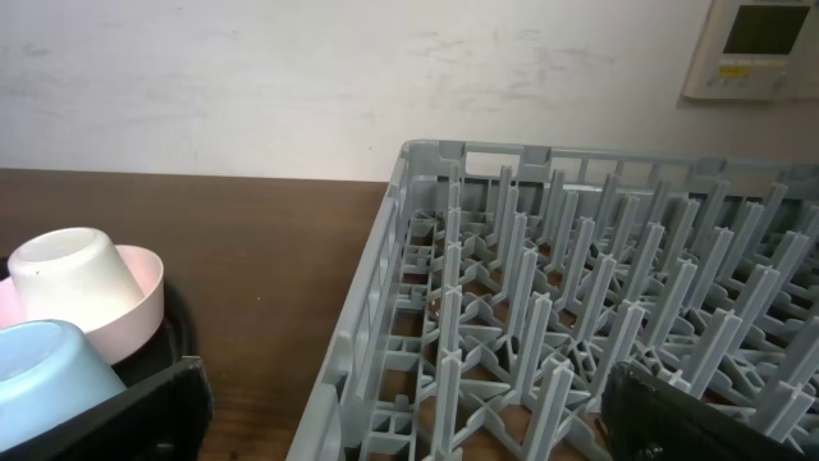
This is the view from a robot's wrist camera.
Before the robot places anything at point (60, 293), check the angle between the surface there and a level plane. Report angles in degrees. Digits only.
82
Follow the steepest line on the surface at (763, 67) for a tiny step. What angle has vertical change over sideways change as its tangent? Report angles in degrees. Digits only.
89
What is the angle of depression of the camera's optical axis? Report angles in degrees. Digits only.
30
